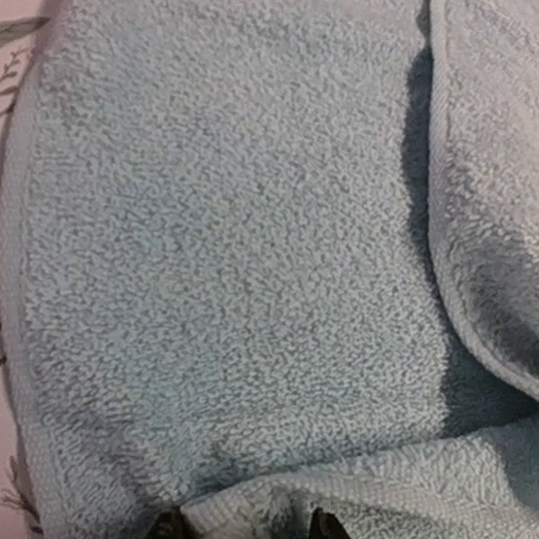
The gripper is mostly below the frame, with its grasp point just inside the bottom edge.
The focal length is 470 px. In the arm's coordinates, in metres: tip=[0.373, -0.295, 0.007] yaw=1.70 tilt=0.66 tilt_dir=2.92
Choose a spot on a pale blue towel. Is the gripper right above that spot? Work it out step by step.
Pale blue towel: pixel (314, 236)
Where the gripper would land: (248, 533)
Gap right in the image ≈ 0.018 m
Gap up in the image ≈ 0.068 m
Image right, in the arm's axes = (cos(yaw), sin(yaw)) = (cos(1.70), sin(1.70)) = (-0.129, 0.992)
Image up, in the arm's axes = (-sin(yaw), cos(yaw)) = (-0.992, -0.129)
Move = gap right × image right + gap up × image up = 0.018 × (-0.129, 0.992) + 0.068 × (-0.992, -0.129) = (-0.070, 0.009) m
New position = tip + move = (0.373, -0.295) + (-0.070, 0.009) = (0.303, -0.286) m
Distance to move = √((-0.070)² + 0.009²) = 0.071 m
Lined up (within 0.02 m)? 0.071 ≥ 0.02, so no
